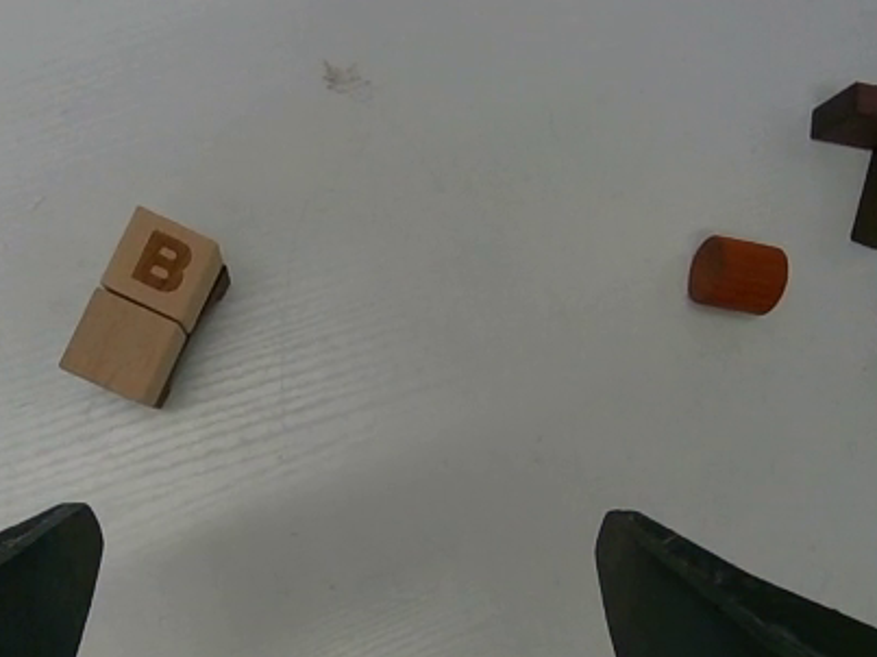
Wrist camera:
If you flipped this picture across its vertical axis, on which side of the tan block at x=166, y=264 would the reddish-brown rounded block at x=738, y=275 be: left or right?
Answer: Left.
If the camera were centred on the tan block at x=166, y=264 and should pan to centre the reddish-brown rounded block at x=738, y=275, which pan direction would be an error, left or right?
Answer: Left.
